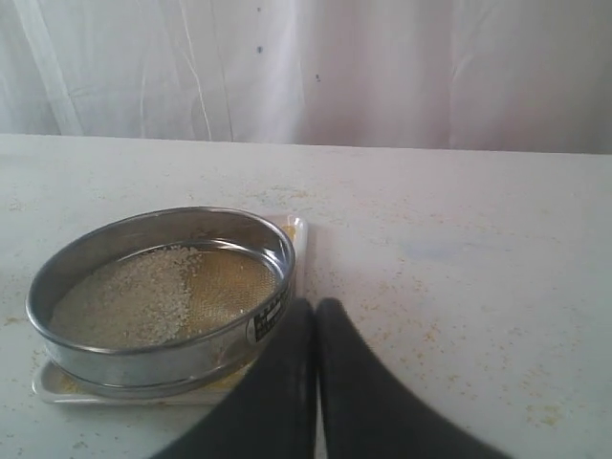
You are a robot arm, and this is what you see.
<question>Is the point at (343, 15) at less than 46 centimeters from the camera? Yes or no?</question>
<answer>No.</answer>
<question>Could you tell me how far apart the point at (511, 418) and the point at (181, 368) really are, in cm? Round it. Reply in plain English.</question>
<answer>The point at (181, 368) lies at a distance from the point at (511, 418) of about 22 centimeters.</answer>
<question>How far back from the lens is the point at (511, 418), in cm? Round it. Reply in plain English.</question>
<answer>From the lens, the point at (511, 418) is about 30 centimeters away.</answer>
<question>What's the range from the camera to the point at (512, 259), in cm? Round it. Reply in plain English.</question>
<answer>The point at (512, 259) has a depth from the camera of 46 centimeters.</answer>
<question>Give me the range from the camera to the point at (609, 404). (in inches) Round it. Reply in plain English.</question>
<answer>The point at (609, 404) lies at roughly 12 inches from the camera.</answer>
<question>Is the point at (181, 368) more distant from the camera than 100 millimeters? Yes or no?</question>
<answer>Yes.</answer>
